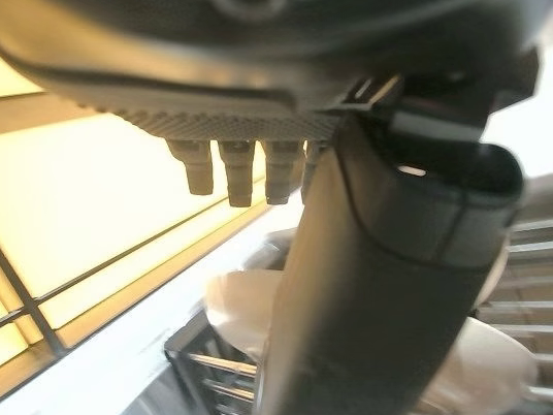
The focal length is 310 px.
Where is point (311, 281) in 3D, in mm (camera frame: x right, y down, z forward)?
(7, 16, 66)

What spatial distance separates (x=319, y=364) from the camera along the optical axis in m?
0.069

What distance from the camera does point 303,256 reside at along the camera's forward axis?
6.7 cm

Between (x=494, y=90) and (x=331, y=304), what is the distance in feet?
0.155

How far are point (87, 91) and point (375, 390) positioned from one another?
0.084m

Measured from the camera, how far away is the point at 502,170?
0.183 ft

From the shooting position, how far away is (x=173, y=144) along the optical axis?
3.96 inches

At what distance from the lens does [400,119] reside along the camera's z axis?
5.6 cm

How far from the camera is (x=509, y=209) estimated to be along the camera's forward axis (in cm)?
5.2

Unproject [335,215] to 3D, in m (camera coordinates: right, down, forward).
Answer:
(0.011, 0.002, 0.058)

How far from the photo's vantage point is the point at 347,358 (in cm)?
6.6

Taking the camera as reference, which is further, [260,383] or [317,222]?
[260,383]

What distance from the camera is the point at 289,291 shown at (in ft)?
0.238

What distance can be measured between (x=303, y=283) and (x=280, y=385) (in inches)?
1.19

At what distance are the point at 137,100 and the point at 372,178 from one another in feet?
0.152

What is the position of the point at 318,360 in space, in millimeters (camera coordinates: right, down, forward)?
(9, 34, 68)

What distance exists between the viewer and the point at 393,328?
6.0 centimetres

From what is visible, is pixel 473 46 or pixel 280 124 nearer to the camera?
pixel 473 46

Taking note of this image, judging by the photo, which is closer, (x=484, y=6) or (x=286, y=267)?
(x=484, y=6)

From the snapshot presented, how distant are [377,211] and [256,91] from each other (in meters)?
0.030

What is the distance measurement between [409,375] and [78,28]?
85 mm
